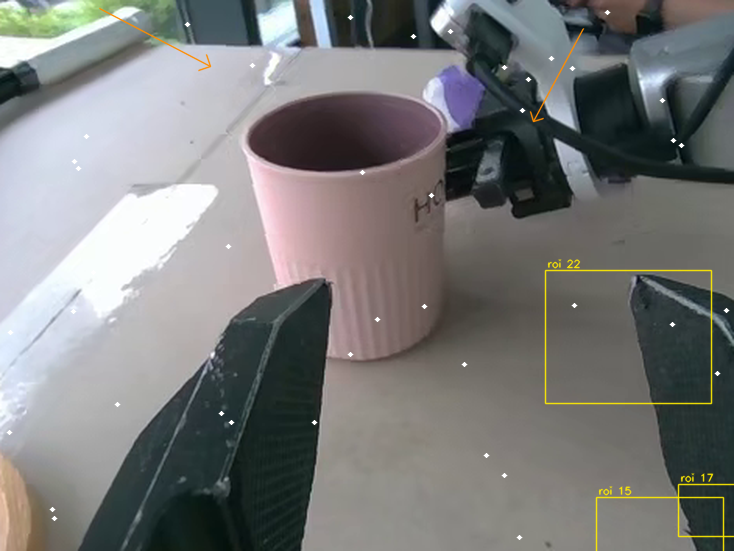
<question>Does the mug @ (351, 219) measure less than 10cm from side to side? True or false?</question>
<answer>true</answer>
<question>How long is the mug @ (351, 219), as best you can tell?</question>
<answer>approximately 11.4cm</answer>
